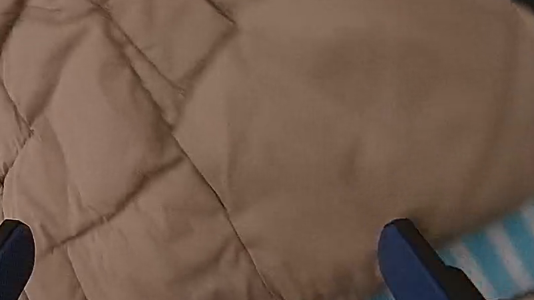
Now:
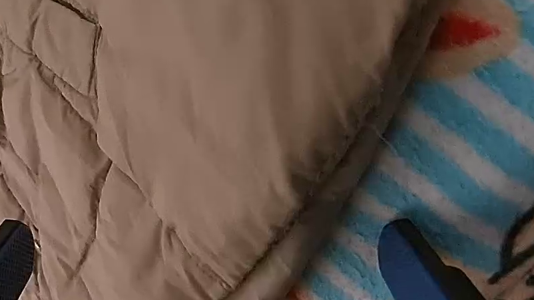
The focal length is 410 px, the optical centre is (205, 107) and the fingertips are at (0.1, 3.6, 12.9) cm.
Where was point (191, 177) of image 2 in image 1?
[314, 217]
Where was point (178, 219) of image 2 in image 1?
[271, 246]
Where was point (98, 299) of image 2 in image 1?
[87, 280]
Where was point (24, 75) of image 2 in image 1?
[76, 23]
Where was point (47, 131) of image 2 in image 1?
[99, 99]
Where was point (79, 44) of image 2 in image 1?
[195, 32]
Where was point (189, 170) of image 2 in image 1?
[316, 211]
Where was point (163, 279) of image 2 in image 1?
[213, 289]
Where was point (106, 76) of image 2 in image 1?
[231, 86]
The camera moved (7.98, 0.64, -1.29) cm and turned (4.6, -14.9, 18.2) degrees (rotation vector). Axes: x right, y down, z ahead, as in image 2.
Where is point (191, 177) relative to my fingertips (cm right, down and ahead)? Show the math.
In image 1: (314, 217)
Lens distortion: small
Corrected for the turn = (314, 217) rotated by (-4.6, 14.9, -18.2) degrees = (483, 205)
Disparity in x = 483 - 191 = 292 px
Pixels from centre = 483 - 205 = 278 px
Depth = (focal length × move right - pixels from centre × move ahead) / disparity = (410 × 7.98 - 278 × (-1.29)) / 292 = (3271.8 - (-358.62)) / 292 = 3630.42 / 292 = 12.4 cm
Right of the camera = (x - centre x) × depth / focal length = (191 - 205) × 12.4 / 410 = -0.4 cm
Down from the camera = (y - centre y) × depth / focal length = (177 - 107) × 12.4 / 410 = 2.1 cm
From the fingertips = (right, down, depth) - fingertips = (-0.4, 2.1, 12.4) - (0.1, 3.6, 12.9) = (-0.5, -1.5, -0.5) cm
Between the fingers? maybe
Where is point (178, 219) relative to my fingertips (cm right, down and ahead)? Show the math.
In image 1: (271, 246)
Lens distortion: small
Corrected for the turn = (271, 246) rotated by (-4.6, 14.9, -18.2) degrees = (443, 249)
Disparity in x = 443 - 178 = 265 px
Pixels from centre = 443 - 205 = 238 px
Depth = (focal length × move right - pixels from centre × move ahead) / disparity = (410 × 7.98 - 238 × (-1.29)) / 265 = (3271.8 - (-307.02)) / 265 = 3578.82 / 265 = 13.5 cm
Right of the camera = (x - centre x) × depth / focal length = (178 - 205) × 13.5 / 410 = -0.9 cm
Down from the camera = (y - centre y) × depth / focal length = (219 - 107) × 13.5 / 410 = 3.7 cm
From the fingertips = (right, down, depth) - fingertips = (-0.9, 3.7, 13.5) - (0.1, 3.6, 12.9) = (-1.0, 0.1, 0.6) cm
Between the fingers? maybe
